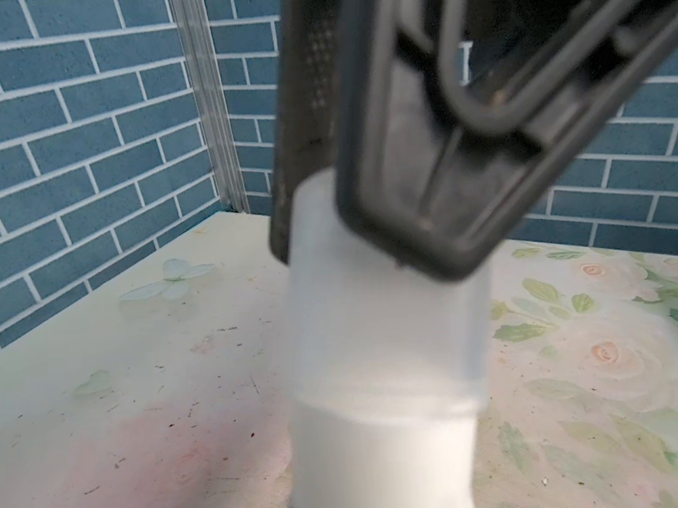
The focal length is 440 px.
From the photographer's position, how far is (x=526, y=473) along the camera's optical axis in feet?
0.945

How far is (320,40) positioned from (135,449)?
1.211ft

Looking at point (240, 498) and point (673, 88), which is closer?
point (240, 498)

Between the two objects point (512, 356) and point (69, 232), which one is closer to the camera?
point (512, 356)

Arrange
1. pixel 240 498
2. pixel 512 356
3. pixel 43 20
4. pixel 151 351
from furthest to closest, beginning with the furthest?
pixel 43 20 > pixel 151 351 > pixel 512 356 > pixel 240 498

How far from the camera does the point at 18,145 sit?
539 millimetres

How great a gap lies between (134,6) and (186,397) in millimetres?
513

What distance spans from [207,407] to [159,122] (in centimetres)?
46.4

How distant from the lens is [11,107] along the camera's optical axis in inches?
20.96

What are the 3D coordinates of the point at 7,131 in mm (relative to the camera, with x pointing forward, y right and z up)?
(529, -352, 118)

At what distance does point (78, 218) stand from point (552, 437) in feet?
1.944

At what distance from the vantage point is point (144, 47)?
0.679m

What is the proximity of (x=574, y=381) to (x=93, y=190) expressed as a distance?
0.605m

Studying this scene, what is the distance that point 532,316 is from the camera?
44.4 cm

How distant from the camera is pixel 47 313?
1.877ft

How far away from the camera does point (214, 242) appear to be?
686 mm

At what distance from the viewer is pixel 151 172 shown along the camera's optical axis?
69.9cm

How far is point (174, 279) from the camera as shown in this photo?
59.5cm

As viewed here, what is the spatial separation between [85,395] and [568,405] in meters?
0.431

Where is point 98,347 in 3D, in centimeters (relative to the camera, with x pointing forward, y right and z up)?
(48.3, -25.3, -9.6)

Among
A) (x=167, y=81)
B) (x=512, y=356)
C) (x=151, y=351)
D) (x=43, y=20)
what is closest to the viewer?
(x=512, y=356)

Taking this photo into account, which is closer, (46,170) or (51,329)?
(51,329)

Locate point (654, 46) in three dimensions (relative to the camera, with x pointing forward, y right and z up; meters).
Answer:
(0.049, 0.034, 0.021)
